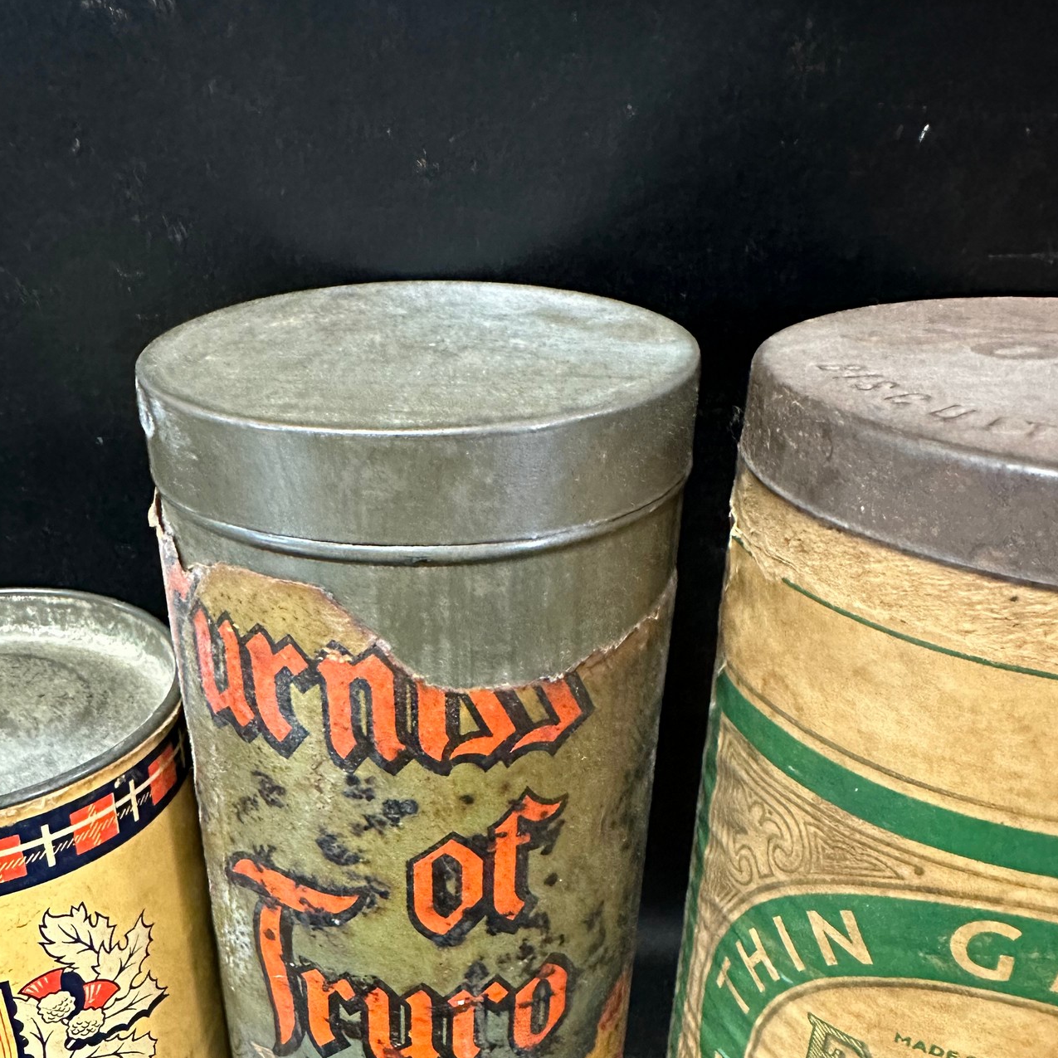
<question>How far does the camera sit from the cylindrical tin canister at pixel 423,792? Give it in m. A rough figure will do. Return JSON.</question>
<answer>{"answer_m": 0.25}</answer>
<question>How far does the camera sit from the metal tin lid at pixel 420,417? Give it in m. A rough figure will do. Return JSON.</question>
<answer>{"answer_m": 0.23}</answer>
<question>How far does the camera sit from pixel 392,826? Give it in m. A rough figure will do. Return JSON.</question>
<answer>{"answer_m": 0.26}</answer>
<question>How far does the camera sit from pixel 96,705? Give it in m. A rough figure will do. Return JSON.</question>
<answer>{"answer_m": 0.30}</answer>
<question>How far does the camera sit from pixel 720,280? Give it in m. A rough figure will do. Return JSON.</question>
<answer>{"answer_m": 0.33}</answer>
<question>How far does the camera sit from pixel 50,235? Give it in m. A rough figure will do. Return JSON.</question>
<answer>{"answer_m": 0.32}</answer>
